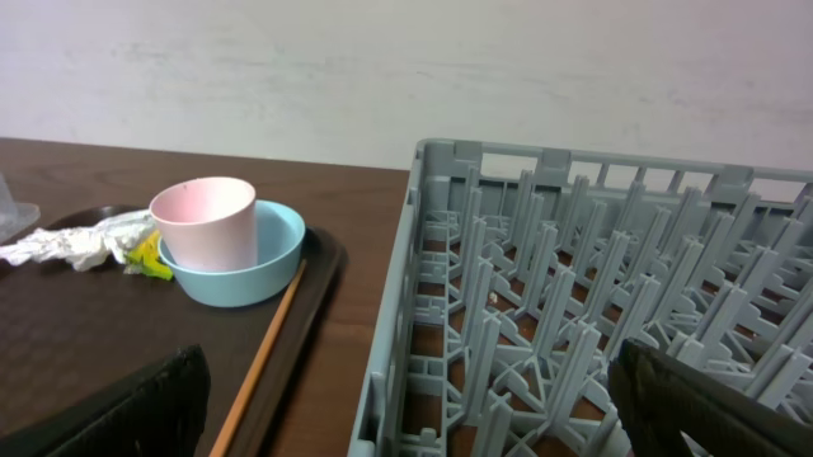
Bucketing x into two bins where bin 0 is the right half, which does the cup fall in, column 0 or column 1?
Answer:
column 1
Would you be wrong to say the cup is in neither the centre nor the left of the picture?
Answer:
yes
